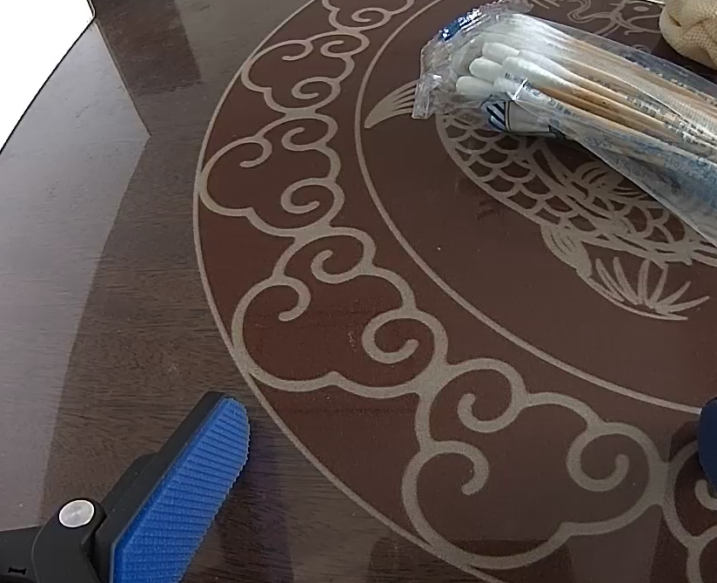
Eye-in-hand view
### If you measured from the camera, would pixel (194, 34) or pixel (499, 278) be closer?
Pixel (499, 278).

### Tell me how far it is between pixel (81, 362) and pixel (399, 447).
That's roughly 9 centimetres.

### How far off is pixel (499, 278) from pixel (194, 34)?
19 centimetres

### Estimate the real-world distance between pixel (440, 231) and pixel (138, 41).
I get 19 centimetres.

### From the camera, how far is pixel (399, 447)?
About 11 centimetres from the camera.

